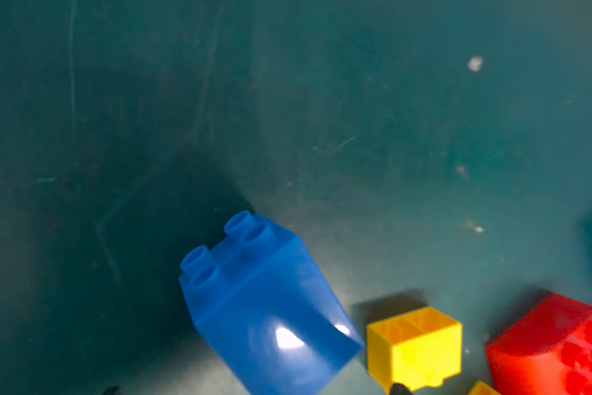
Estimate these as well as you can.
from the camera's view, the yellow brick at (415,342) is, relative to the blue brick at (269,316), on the right.
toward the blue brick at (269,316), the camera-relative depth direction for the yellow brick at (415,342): closer
